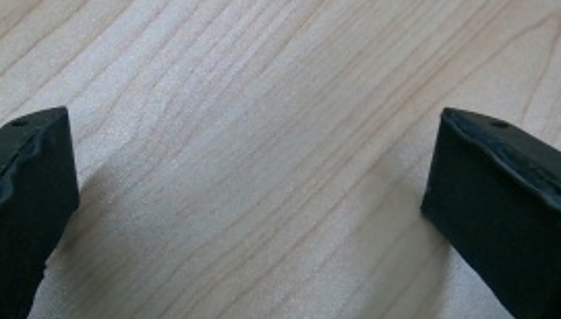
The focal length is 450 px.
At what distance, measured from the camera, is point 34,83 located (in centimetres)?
11.0

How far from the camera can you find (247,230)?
0.104m

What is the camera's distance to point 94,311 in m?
0.094

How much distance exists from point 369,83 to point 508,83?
37mm

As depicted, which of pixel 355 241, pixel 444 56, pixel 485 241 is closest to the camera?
pixel 485 241

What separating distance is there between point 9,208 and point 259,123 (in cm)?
6.3

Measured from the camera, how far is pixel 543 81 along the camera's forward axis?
12.9 centimetres

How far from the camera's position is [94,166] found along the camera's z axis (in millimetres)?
104

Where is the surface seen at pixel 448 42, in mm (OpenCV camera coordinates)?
(46, -32, 130)

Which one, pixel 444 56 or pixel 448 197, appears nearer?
pixel 448 197

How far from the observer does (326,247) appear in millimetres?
106

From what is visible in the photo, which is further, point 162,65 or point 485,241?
point 162,65

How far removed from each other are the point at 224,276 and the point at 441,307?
4.8 centimetres

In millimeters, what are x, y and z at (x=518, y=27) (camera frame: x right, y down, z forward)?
(66, -37, 135)

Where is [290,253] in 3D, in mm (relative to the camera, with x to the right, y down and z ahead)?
(2, 21, 104)

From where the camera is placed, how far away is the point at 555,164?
0.250 feet

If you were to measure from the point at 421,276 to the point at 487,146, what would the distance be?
3.7 centimetres

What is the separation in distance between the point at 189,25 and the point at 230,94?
0.96 inches

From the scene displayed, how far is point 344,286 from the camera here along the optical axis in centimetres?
10.3

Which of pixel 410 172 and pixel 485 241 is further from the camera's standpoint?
pixel 410 172

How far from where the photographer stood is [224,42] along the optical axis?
0.121 m

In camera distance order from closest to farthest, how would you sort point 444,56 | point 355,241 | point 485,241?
point 485,241
point 355,241
point 444,56
